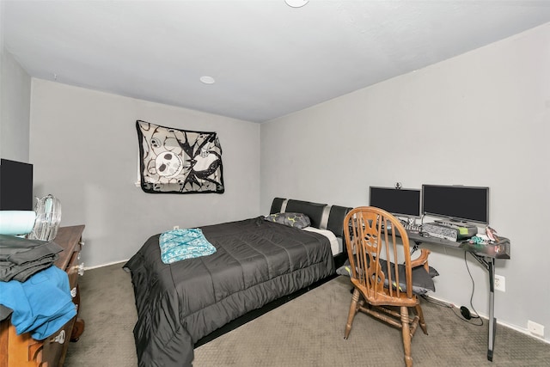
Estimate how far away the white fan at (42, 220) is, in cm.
143.9
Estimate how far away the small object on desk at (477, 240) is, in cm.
165.1
